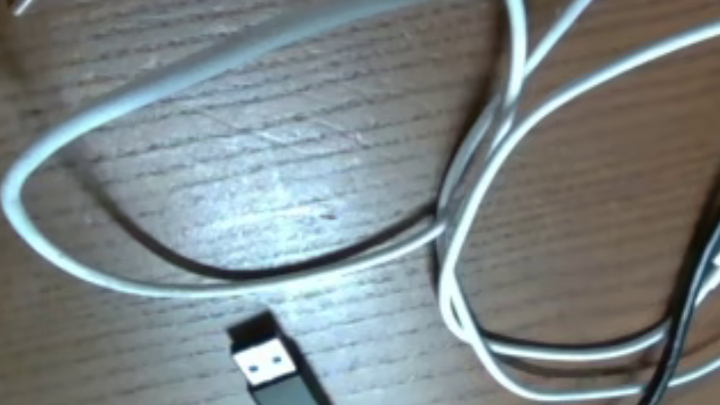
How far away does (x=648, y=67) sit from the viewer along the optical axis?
0.164 meters

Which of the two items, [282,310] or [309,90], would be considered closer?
[309,90]

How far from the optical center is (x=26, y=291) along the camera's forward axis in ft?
0.515

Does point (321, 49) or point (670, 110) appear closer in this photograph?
point (321, 49)

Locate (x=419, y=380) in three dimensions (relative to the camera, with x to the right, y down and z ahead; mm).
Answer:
(16, 48, 197)

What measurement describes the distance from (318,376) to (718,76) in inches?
4.66

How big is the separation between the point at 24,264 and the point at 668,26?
144mm

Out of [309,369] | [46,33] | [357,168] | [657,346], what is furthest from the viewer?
[657,346]

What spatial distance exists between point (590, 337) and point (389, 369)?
0.190ft

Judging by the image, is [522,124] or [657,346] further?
[657,346]

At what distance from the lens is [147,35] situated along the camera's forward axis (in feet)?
0.449

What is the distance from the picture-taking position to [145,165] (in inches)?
5.86

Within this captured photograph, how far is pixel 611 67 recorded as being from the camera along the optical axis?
5.88 inches

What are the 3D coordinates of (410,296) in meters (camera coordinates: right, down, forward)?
(0.012, 0.023, 0.181)

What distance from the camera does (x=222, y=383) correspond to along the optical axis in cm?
18.2

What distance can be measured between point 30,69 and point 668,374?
7.02 inches

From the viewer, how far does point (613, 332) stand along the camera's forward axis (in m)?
0.205

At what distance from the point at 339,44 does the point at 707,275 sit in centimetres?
12.1

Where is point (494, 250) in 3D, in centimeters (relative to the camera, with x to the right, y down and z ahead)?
(3.3, 1.2, 18.0)

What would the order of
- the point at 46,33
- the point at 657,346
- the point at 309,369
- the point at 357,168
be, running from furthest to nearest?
1. the point at 657,346
2. the point at 309,369
3. the point at 357,168
4. the point at 46,33

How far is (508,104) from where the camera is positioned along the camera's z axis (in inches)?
6.01

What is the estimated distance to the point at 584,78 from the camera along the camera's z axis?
14.1 centimetres

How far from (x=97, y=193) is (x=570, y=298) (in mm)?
120
